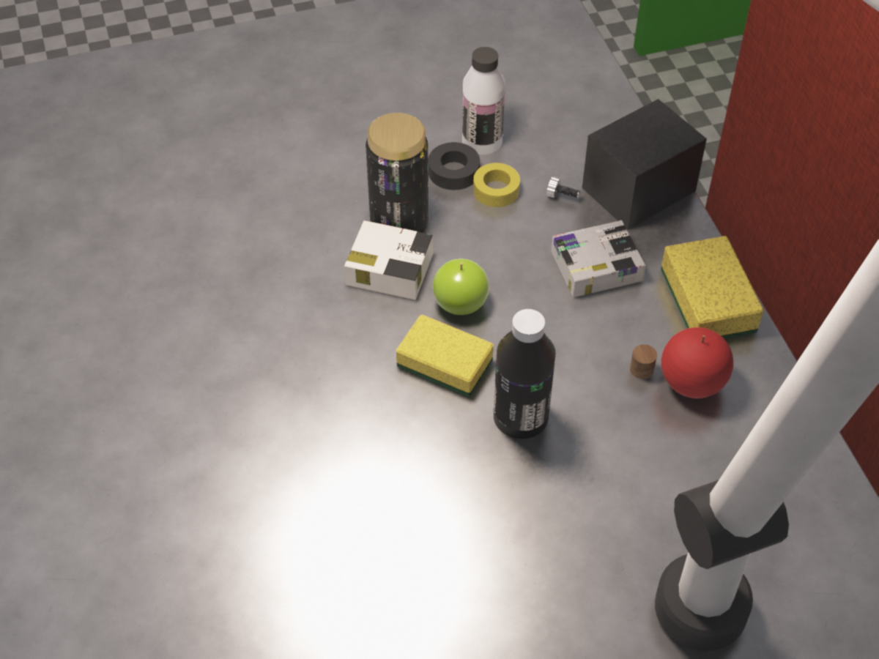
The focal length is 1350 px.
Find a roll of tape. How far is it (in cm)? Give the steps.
Pixel: (497, 194)
Endpoints: (474, 185), (519, 185)
Apparent size = 519 − 474 = 45 px
Real size ≈ 5.3 cm
Depth = focal length × real size / apparent size = 1350 × 5.3 / 45 = 159.0 cm
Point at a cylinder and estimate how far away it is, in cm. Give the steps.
Pixel: (643, 361)
Endpoints: (640, 378), (646, 345)
Apparent size = √((646 − 640)² + (378 − 345)²) = 34 px
Real size ≈ 3.5 cm
Depth = focal length × real size / apparent size = 1350 × 3.5 / 34 = 139.0 cm
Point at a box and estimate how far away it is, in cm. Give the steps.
Pixel: (389, 260)
Endpoints: (351, 251), (427, 268)
Apparent size = √((427 − 351)² + (268 − 251)²) = 78 px
Real size ≈ 8.6 cm
Depth = focal length × real size / apparent size = 1350 × 8.6 / 78 = 148.8 cm
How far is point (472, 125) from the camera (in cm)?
158.8
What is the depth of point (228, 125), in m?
1.651
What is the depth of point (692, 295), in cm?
143.1
